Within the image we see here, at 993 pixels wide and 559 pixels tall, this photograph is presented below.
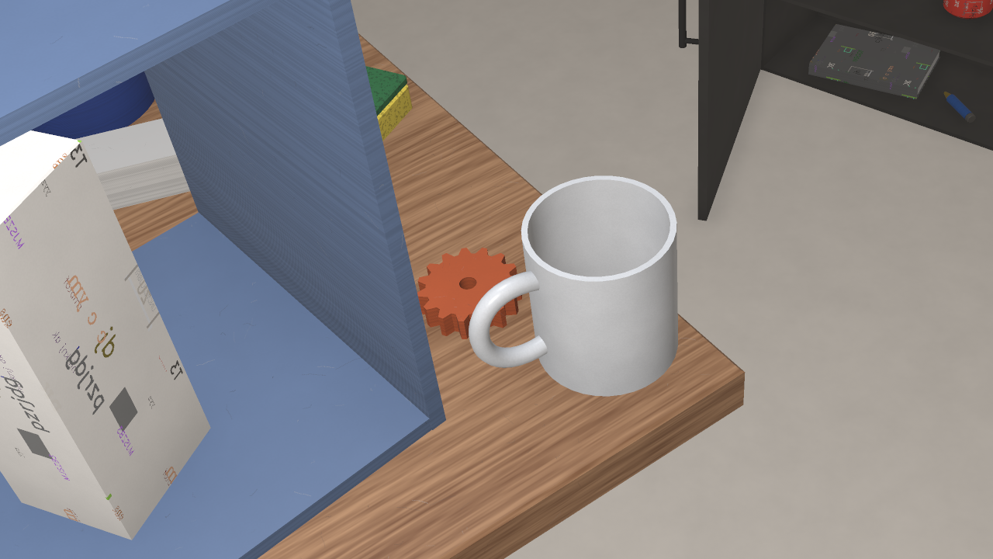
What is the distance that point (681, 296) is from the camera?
1811 mm

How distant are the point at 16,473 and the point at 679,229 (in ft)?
4.760

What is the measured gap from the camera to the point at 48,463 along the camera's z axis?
54.1 cm

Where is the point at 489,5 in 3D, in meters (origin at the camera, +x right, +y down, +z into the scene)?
(-0.013, -0.546, 2.427)

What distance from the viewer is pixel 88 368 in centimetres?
51.1

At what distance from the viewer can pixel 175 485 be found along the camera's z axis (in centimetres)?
58.6

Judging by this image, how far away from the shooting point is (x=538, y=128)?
6.992 feet

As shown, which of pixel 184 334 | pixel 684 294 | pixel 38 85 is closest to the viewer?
pixel 38 85

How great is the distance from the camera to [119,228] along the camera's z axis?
1.676ft

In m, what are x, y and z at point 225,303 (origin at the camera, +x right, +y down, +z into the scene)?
(-0.149, 0.013, 0.670)

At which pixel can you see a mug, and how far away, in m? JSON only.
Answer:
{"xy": [593, 313], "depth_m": 0.564}

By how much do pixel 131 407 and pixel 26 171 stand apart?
0.126 meters

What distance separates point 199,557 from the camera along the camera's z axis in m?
0.555

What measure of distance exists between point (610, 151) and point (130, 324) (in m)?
1.592

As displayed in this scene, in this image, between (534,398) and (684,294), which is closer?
(534,398)

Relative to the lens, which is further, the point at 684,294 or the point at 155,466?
the point at 684,294

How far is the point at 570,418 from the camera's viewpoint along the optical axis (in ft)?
1.962

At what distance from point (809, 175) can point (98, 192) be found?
5.316 ft
